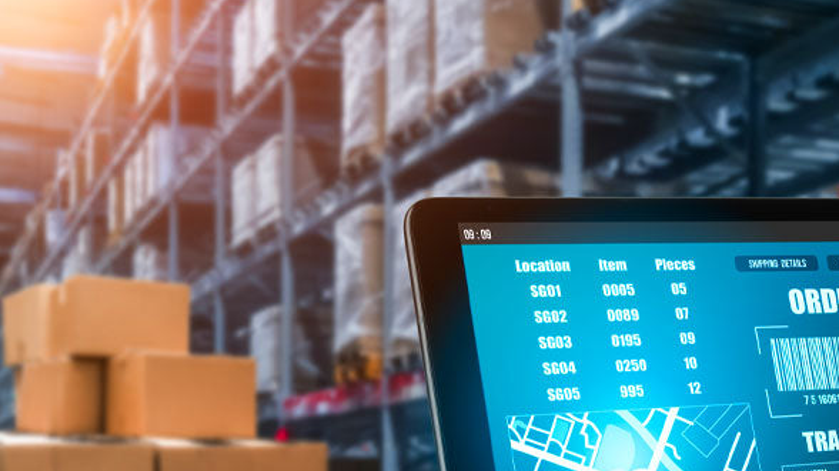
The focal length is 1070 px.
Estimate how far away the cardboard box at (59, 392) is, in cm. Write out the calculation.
Edge pixels: (14, 396), (103, 396)
Actual size ≈ 34.9 cm
Size in pixels = 103 − 14 = 89 px
Distance = focal length × actual size ÷ size in pixels = 1070 × 34.9 ÷ 89 = 419.6 cm
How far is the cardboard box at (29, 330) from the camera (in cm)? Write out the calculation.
Edge pixels: (30, 286), (30, 360)
Actual size ≈ 32.3 cm
Size in pixels = 360 − 286 = 74 px
Distance = focal length × actual size ÷ size in pixels = 1070 × 32.3 ÷ 74 = 467.0 cm
